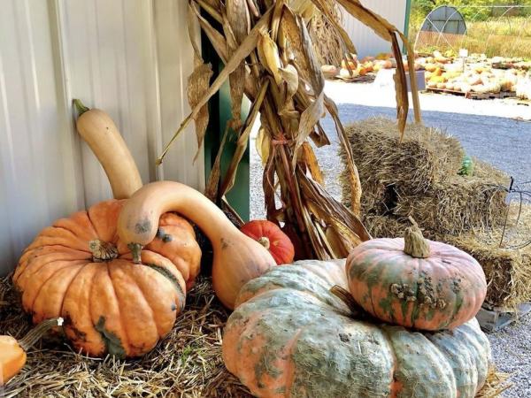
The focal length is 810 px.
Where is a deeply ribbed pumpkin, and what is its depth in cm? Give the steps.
Location: (109, 281)
Edge pixels: (13, 279), (192, 281)
Size in pixels = √((192 − 13)² + (281 − 279)²) = 179 px
Real size ≈ 36.1 cm
Distance from the camera = focal length × real size ÷ size in pixels = 810 × 36.1 ÷ 179 = 163.4 cm
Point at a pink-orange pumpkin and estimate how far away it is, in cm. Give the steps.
Location: (417, 281)
Edge pixels: (346, 267), (484, 295)
Size in pixels = √((484 − 346)² + (295 − 267)²) = 141 px
Real size ≈ 25.9 cm
Distance from the camera = focal length × real size ÷ size in pixels = 810 × 25.9 ÷ 141 = 148.8 cm
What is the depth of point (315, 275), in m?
1.660
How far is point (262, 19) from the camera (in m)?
1.870
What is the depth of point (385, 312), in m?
1.504
